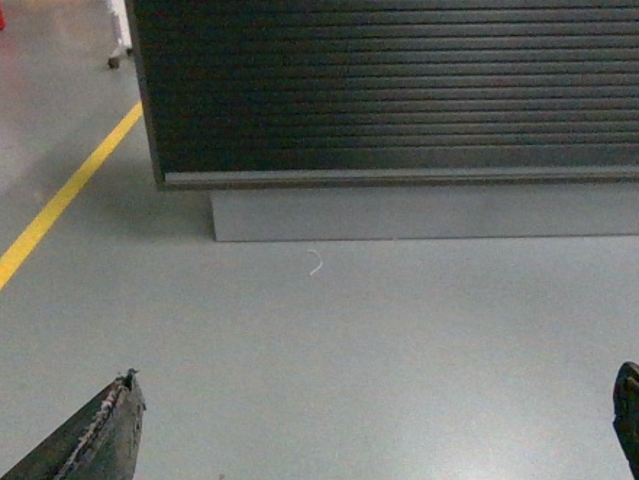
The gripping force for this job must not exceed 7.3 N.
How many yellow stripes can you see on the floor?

There is one yellow stripe on the floor.

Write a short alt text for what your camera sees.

A smooth grey floor with a yellow stripe on the left and a dark, horizontally slatted unit on a grey base ahead.

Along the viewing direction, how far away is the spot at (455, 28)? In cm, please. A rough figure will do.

Approx. 102 cm.

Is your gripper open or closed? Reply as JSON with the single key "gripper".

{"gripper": "open"}

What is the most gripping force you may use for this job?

The most gripping force I may use is 7.3 N.

